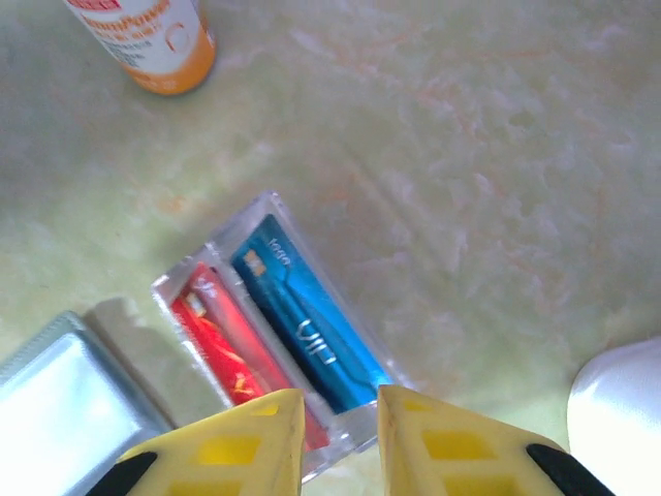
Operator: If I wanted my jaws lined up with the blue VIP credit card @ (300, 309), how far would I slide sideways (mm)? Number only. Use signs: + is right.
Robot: -15
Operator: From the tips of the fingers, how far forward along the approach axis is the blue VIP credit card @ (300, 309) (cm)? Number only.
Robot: 7
